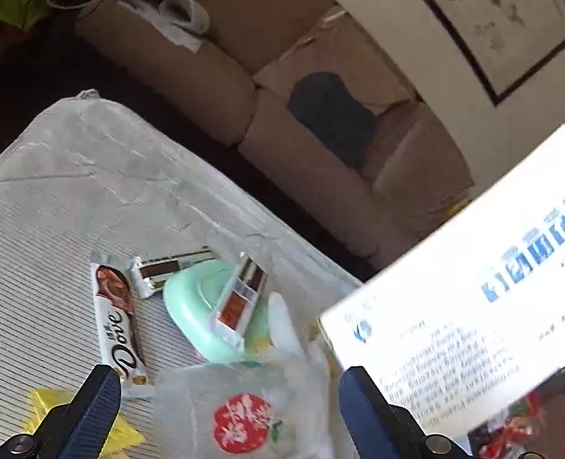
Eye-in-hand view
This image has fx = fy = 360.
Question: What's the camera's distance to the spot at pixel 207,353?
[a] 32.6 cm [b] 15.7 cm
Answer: a

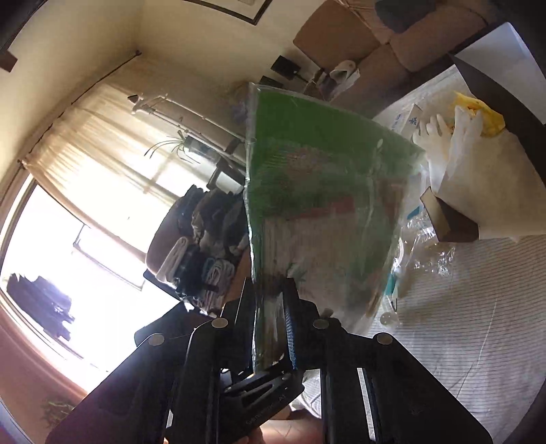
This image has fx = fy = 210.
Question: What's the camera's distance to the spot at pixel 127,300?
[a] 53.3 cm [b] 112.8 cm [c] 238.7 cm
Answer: c

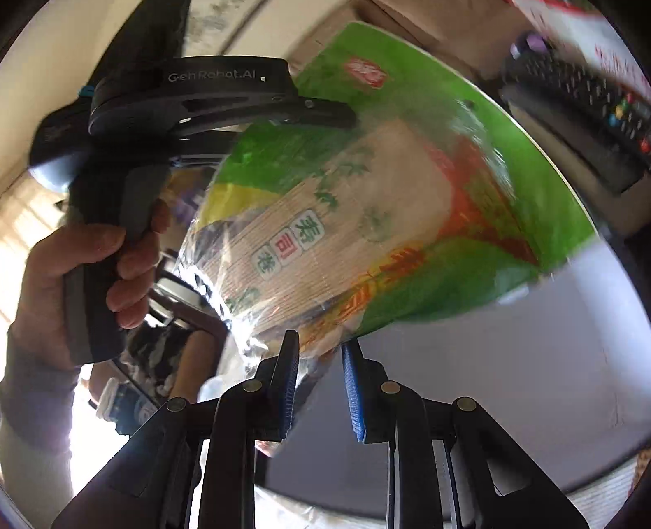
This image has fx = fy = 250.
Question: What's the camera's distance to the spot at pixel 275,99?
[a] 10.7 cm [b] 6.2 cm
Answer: a

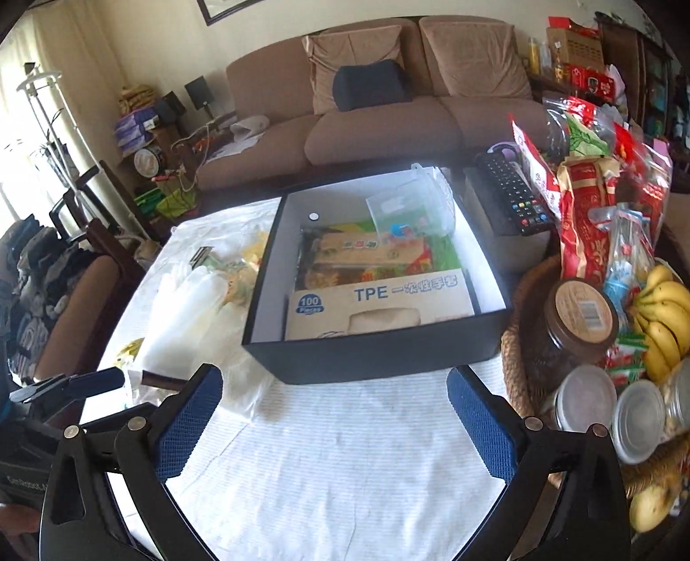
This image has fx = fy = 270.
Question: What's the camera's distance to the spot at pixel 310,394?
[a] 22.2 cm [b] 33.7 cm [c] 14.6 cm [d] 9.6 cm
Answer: b

